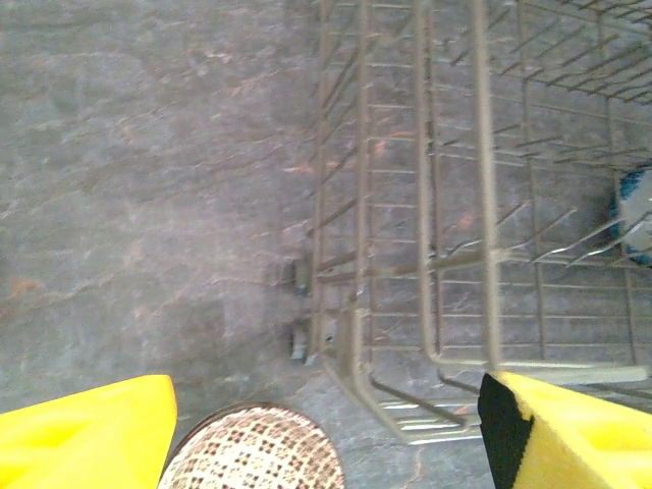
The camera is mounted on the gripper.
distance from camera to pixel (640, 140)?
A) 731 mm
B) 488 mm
B
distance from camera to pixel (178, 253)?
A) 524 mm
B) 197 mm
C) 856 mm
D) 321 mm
D
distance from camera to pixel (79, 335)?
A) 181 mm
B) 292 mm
B
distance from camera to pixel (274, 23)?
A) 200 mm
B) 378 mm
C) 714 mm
B
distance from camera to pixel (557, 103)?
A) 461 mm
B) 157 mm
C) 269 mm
A
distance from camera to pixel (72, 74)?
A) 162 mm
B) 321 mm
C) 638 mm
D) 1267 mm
B
